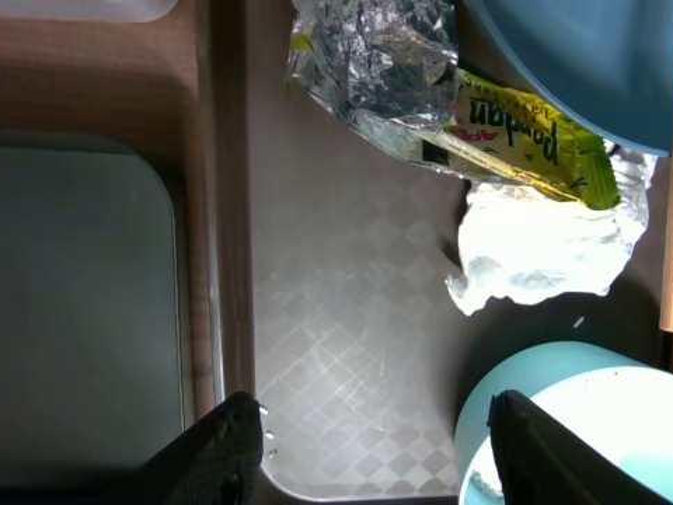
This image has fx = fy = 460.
how far is the surface at (x=269, y=368) from the surface at (x=543, y=321) in real life
Measure in centimeters.
13.2
In three-dimensional space, how far apart are the surface at (x=275, y=101) and the surface at (x=670, y=38)? Measure in centimeters.
16.1
Estimate depth: the surface at (x=543, y=321). Measure in centimeters.
21.3
Is the surface at (x=447, y=442) less than 40 cm away from where the picture was taken? True or false?
True
